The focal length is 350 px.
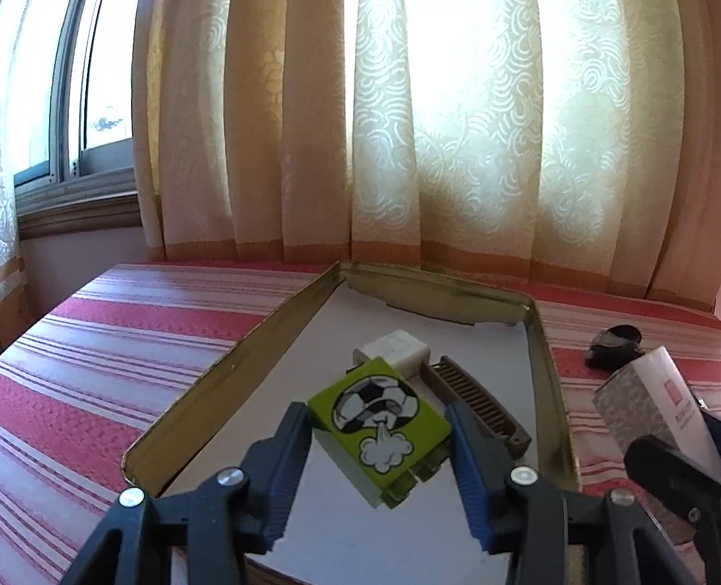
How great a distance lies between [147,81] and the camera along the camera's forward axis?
355mm

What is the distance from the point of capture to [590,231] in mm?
417

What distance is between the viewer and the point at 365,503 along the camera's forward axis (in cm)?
15.3

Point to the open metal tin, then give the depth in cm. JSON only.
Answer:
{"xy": [542, 344], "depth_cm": 23.4}

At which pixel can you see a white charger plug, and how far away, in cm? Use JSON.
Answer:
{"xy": [395, 349], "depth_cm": 24.9}

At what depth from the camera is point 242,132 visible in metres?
0.38

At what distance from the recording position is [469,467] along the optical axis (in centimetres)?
8.0

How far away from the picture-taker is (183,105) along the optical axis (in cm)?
36.1

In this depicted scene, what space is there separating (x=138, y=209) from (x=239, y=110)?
0.26 metres

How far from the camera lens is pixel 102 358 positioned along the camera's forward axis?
0.825 feet

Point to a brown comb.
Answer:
(477, 403)

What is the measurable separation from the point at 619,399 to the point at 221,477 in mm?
133

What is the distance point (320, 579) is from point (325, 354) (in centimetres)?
17.5

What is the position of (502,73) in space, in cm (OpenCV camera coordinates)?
(16.6, -27.1, 33.2)

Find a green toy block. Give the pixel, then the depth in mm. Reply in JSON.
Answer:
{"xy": [381, 431], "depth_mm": 99}

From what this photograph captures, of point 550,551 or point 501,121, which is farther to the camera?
point 501,121

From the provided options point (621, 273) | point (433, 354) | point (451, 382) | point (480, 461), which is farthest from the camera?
point (621, 273)

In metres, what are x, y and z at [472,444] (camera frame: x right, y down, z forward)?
(0.031, 0.042, 0.086)

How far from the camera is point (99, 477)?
5.68 inches

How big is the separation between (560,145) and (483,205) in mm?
150

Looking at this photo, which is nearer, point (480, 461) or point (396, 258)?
point (480, 461)
